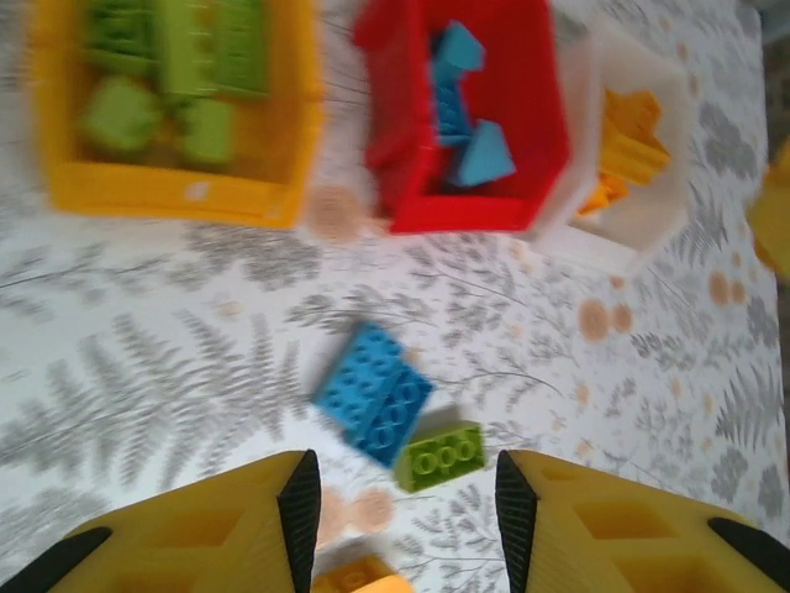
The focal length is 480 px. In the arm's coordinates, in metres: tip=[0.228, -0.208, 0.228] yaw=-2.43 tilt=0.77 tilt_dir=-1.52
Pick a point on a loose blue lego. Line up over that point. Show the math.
Loose blue lego: pixel (373, 395)
Where the gripper would land: (216, 401)
Error right in the image ≈ 0.090 m
Error up in the image ≈ 0.000 m
Image right, in the arm's axes = (cos(yaw), sin(yaw)) = (cos(-2.43), sin(-2.43)) = (-0.757, -0.653)
Image up, in the arm's axes = (-sin(yaw), cos(yaw)) = (0.653, -0.757)
Move = error right · image right + error up · image up = 0.090 · (-0.757, -0.653) + 0.000 · (0.653, -0.757) = (-0.068, -0.059) m
Target = tip + move = (0.228, -0.208) + (-0.068, -0.059) = (0.160, -0.267) m
Distance to move = √((-0.068)² + (-0.059)²) = 0.090 m
Already lined up (within 0.02 m)? 0.090 ≥ 0.02, so no
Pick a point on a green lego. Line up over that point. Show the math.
Green lego: pixel (440, 455)
Where the gripper would land: (216, 401)
Error right in the image ≈ 0.139 m
Error up in the image ≈ -0.041 m
Image right, in the arm's axes = (cos(yaw), sin(yaw)) = (cos(-2.43), sin(-2.43)) = (-0.757, -0.653)
Image up, in the arm's axes = (-sin(yaw), cos(yaw)) = (0.653, -0.757)
Move = error right · image right + error up · image up = 0.139 · (-0.757, -0.653) + (-0.041) · (0.653, -0.757) = (-0.132, -0.060) m
Target = tip + move = (0.228, -0.208) + (-0.132, -0.060) = (0.096, -0.268) m
Distance to move = √((-0.132)² + (-0.060)²) = 0.145 m
Already lined up (within 0.02 m)? 0.145 ≥ 0.02, so no
